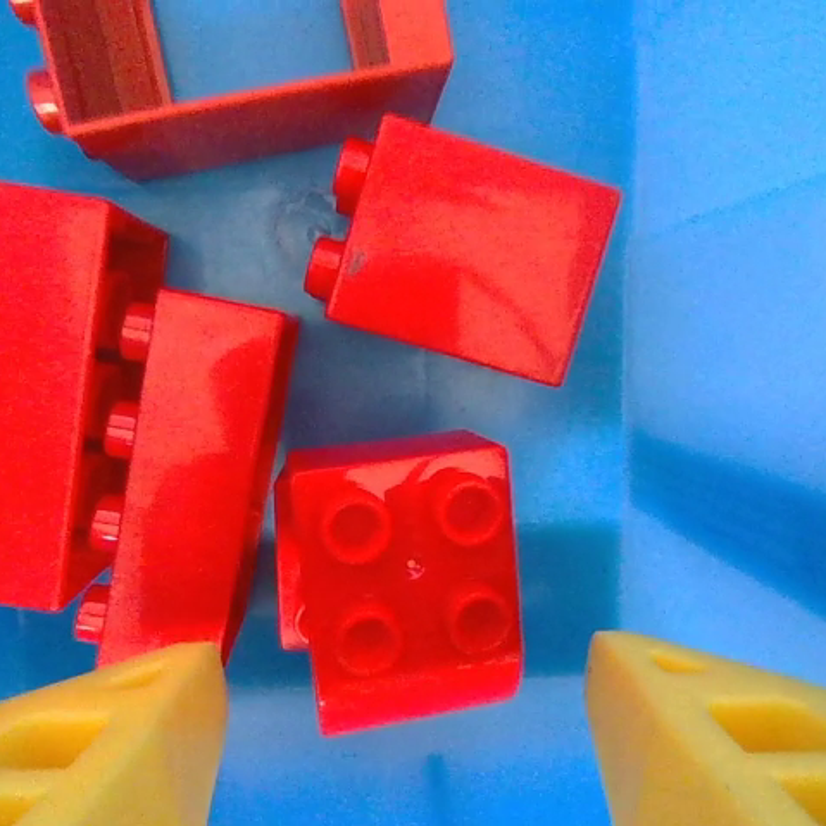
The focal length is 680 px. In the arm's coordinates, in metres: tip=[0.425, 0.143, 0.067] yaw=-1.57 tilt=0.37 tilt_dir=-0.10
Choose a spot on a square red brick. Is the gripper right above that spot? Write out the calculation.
Square red brick: pixel (399, 578)
Going straight down, the gripper lands at: (403, 659)
Offset right in the image ≈ -0.001 m
Offset up in the image ≈ 0.012 m
Image right, in the arm's axes = (cos(yaw), sin(yaw)) = (cos(-1.57), sin(-1.57)) = (0.001, -1.000)
Image up, in the arm's axes = (-sin(yaw), cos(yaw)) = (1.000, 0.001)
Move = offset right × image right + offset up × image up = -0.001 × (0.001, -1.000) + 0.012 × (1.000, 0.001) = (0.012, 0.001) m
New position = tip + move = (0.425, 0.143) + (0.012, 0.001) = (0.437, 0.144) m
Length of the move = √(0.012² + 0.001²) = 0.012 m
Lined up (within 0.02 m)? 0.012 < 0.02, so yes
